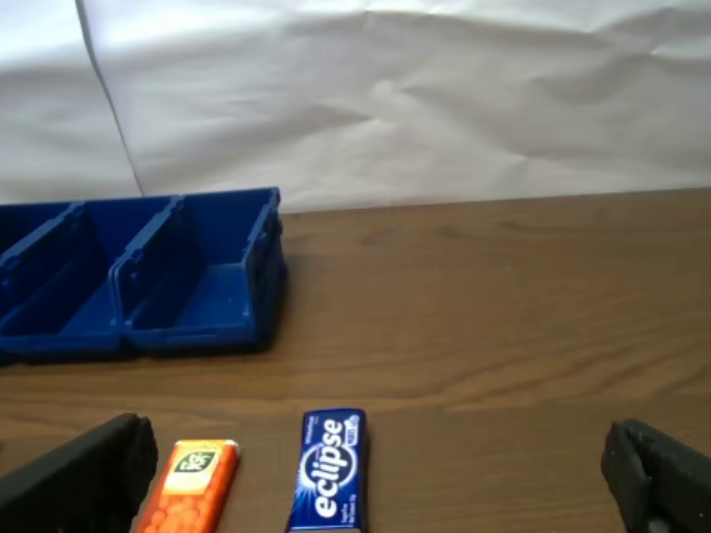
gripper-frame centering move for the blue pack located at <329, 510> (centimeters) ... left 3, down 14
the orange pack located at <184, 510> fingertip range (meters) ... 0.21
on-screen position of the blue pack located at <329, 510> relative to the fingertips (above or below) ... below
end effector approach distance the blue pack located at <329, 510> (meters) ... 0.08
